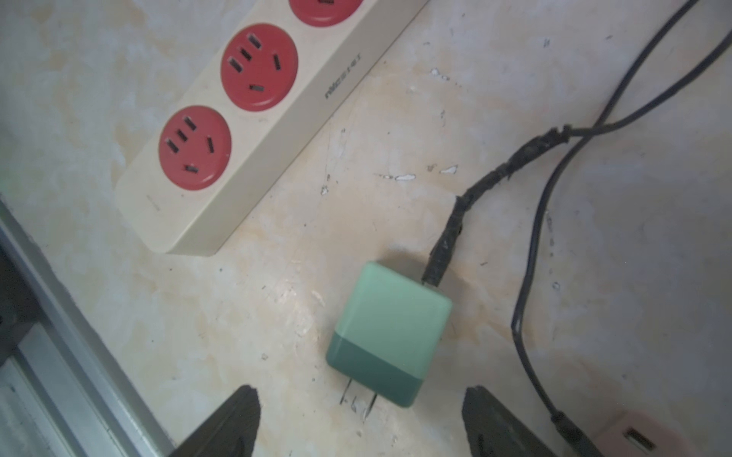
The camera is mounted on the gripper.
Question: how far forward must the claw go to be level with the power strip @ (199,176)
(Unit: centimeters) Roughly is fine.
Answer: 5 cm

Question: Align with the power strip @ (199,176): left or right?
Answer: left

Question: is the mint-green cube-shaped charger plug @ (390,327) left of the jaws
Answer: no

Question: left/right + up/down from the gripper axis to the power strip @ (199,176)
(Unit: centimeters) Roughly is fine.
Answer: left 8 cm; up 6 cm

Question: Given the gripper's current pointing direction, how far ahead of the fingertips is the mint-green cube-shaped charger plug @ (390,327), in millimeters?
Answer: 15 mm

